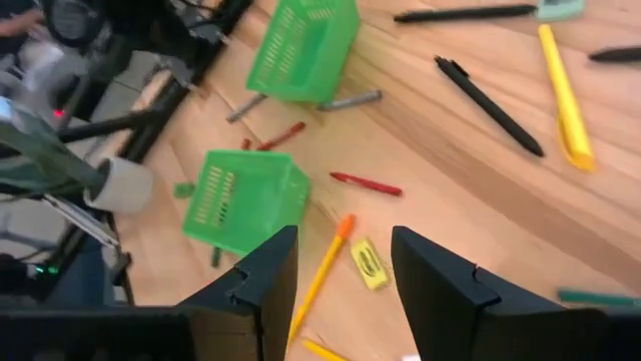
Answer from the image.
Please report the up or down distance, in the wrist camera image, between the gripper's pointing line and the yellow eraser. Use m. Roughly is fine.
0.12 down
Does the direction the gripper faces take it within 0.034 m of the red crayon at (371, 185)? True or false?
False.
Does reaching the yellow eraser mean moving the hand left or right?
right
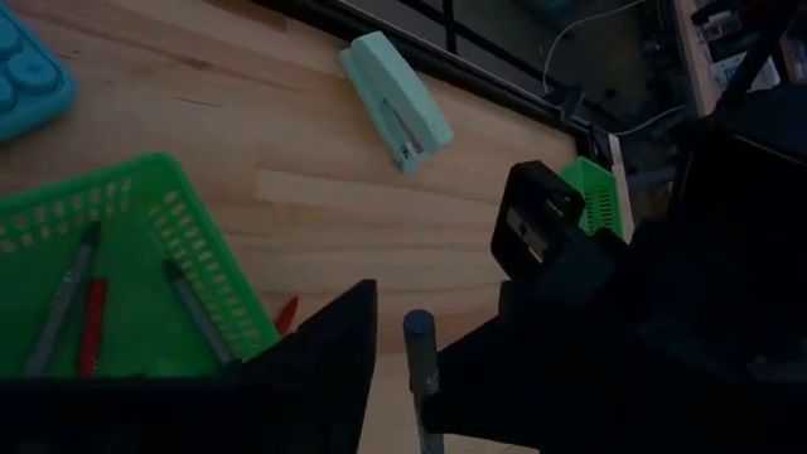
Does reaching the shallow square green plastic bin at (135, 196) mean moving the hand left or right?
left
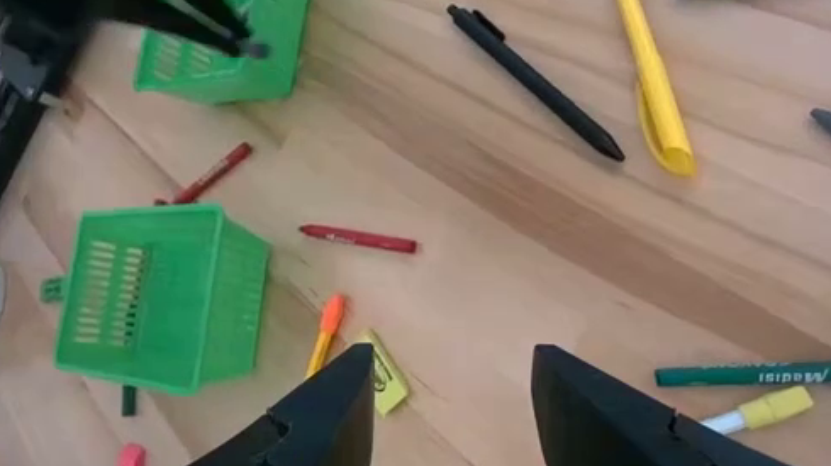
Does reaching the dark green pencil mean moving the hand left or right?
right
